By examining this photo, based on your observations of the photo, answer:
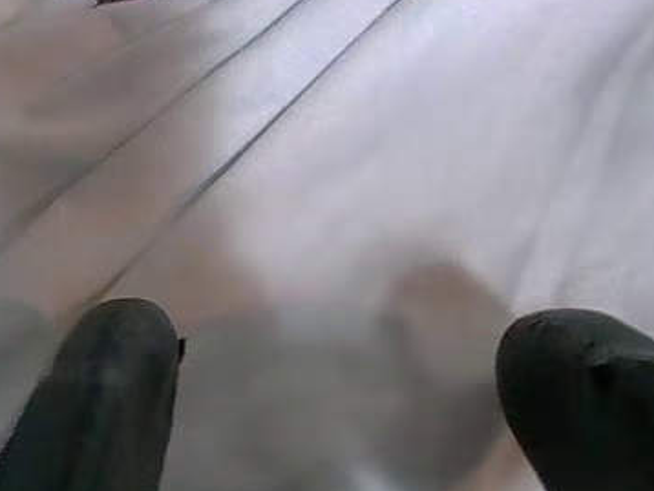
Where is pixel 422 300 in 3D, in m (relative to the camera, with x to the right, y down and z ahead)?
(0.016, 0.009, 0.122)

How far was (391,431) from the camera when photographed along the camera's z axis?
0.367 ft

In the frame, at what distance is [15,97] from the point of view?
0.531ft

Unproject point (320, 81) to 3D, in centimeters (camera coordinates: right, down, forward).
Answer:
(-0.1, -3.1, 14.0)

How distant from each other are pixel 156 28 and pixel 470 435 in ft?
0.364

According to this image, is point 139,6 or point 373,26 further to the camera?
point 139,6

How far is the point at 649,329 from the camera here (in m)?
0.110

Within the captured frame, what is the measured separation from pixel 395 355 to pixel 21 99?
0.338ft

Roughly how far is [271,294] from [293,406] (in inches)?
0.81

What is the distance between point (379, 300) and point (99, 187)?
59 mm

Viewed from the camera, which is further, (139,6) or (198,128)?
(139,6)

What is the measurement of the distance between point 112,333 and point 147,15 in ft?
0.352

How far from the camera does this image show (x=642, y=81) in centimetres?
12.9

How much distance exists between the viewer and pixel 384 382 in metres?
0.116

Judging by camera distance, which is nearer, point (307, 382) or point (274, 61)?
point (307, 382)

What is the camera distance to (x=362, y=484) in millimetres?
108

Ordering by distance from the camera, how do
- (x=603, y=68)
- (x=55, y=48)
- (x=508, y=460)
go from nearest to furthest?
(x=508, y=460), (x=603, y=68), (x=55, y=48)

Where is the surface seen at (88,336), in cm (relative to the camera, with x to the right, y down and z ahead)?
(-2.8, 1.1, 8.3)

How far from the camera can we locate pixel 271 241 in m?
0.131

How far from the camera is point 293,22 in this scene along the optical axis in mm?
146

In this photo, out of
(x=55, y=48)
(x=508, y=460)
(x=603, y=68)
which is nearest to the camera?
(x=508, y=460)

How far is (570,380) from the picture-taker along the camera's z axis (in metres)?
0.082

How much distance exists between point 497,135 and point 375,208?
25 millimetres
